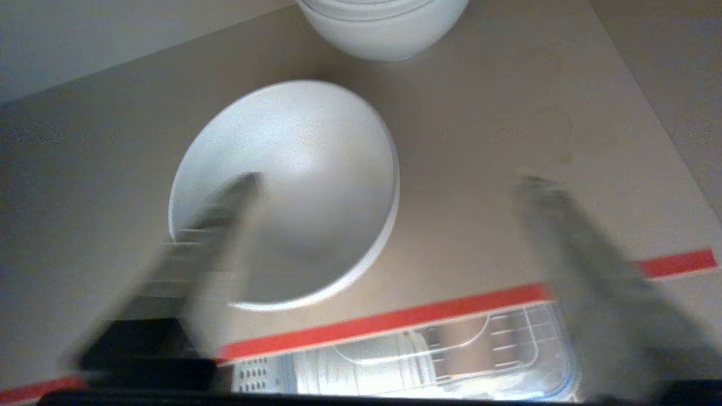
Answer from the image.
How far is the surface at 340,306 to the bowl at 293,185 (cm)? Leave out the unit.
8.1

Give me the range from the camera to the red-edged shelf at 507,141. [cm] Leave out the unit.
23.2

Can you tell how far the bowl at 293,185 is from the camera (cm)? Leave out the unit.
23.3

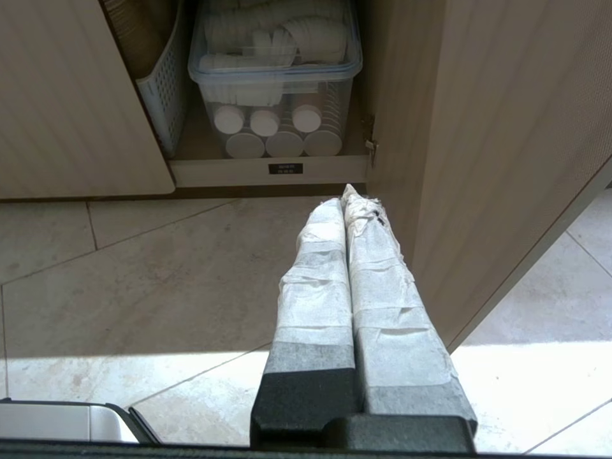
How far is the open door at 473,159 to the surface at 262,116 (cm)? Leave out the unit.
49.9

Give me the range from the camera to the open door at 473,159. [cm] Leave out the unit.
38.8

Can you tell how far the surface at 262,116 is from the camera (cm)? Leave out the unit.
79.6

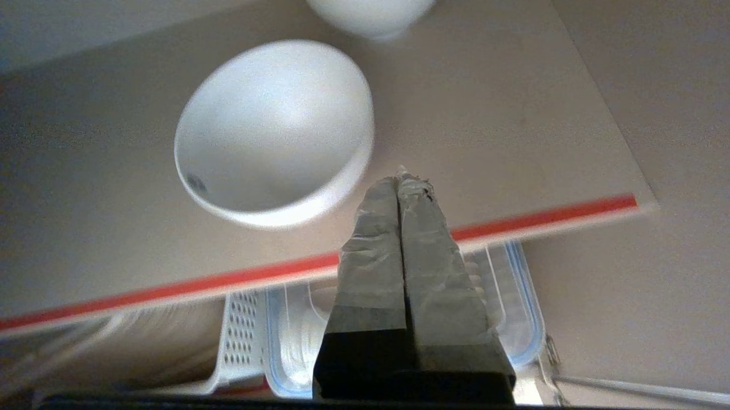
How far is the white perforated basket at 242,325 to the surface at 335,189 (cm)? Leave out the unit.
37.5

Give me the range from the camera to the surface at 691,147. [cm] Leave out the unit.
16.0

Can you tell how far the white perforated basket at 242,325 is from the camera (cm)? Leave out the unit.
50.5

